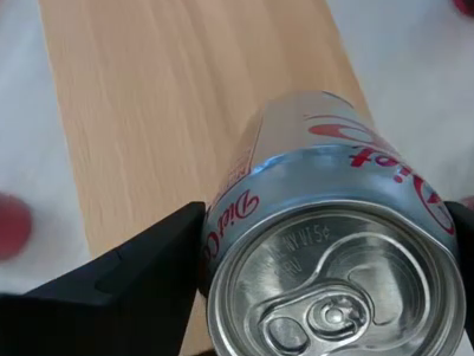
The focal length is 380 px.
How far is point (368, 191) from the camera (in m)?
0.080
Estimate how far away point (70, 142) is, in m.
0.231
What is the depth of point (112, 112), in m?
0.240
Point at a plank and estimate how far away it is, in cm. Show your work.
Pixel: (189, 28)
Opposite edges: (58, 97), (338, 38)
Size in the image = sqrt((338 - 58)^2 + (97 - 38)^2) = 286 px
Actual size ≈ 19.2 cm
Depth = focal length * actual size / size in the image = 380 * 19.2 / 286 = 25.5 cm
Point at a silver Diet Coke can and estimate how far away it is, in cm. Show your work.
Pixel: (333, 289)
Opposite edges: (203, 228), (454, 228)
Size in the image = 454 - 203 = 251 px
Actual size ≈ 5.7 cm
Depth = focal length * actual size / size in the image = 380 * 5.7 / 251 = 8.6 cm
